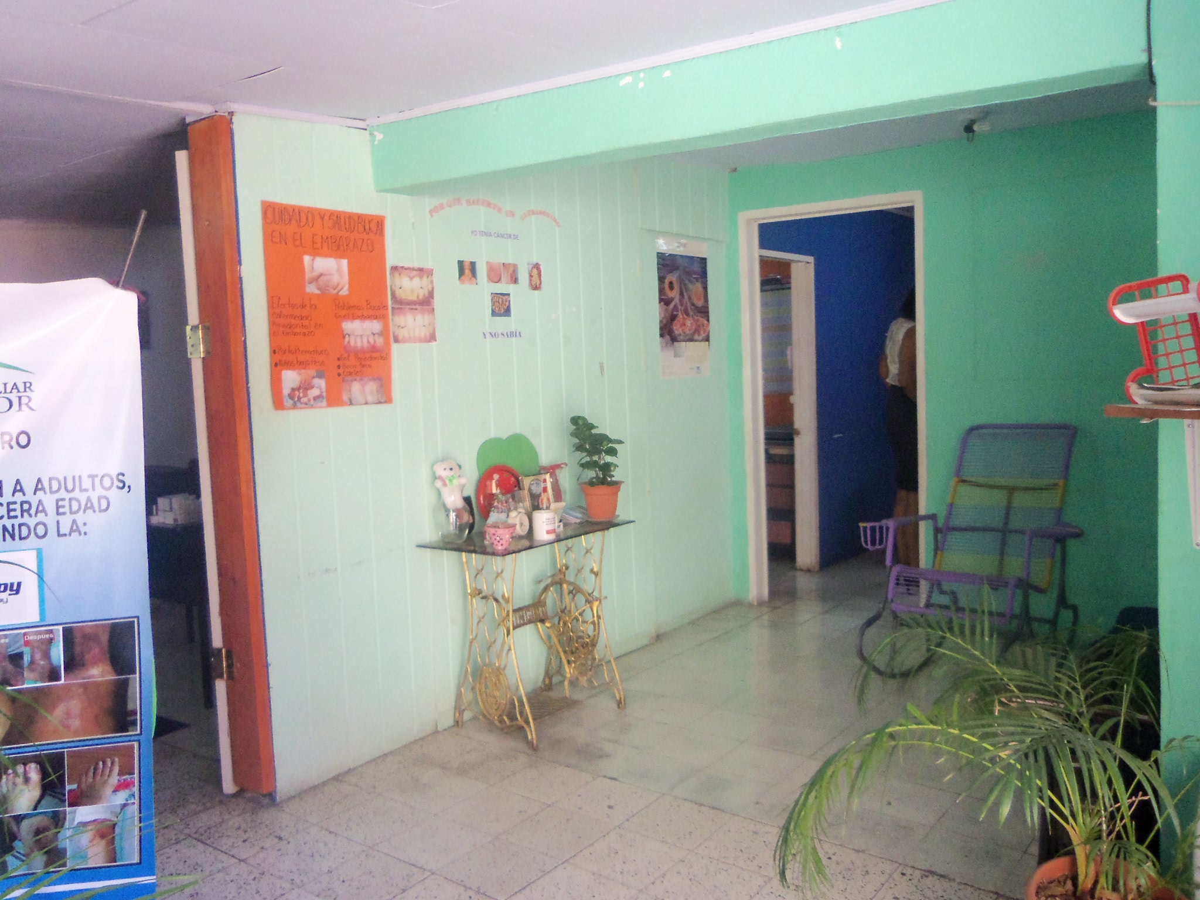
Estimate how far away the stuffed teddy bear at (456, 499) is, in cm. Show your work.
Edge pixels: (447, 459), (460, 540)
True size ≈ 31.1 cm
Size in pixels = √((460 − 447)² + (540 − 459)²) = 82 px
Focal length ≈ 970 px
Depth = focal length × true size / size in pixels = 970 × 31.1 / 82 = 367.9 cm
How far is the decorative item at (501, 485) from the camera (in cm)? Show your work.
Edge pixels: (518, 472), (479, 512)
True size ≈ 22.4 cm
Size in pixels = √((518 − 479)² + (512 − 472)²) = 56 px
Depth = focal length × true size / size in pixels = 970 × 22.4 / 56 = 388.0 cm
